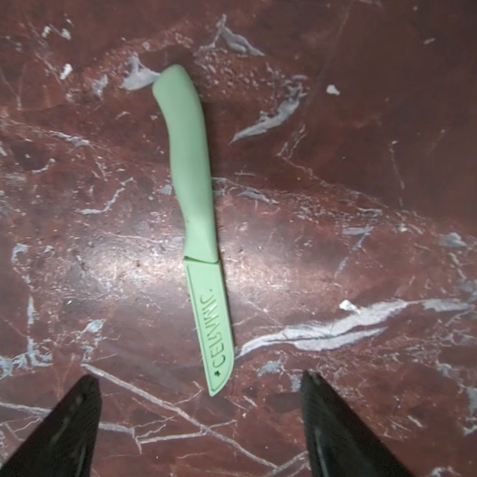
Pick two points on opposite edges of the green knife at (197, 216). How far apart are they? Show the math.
True size: about 16.2 cm
Edge pixels: (171, 66), (227, 381)
Apparent size = sqrt((227 - 171)^2 + (381 - 66)^2) = 320 px
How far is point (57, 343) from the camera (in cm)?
20.2
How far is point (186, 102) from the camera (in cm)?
13.1
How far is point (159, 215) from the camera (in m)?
0.16
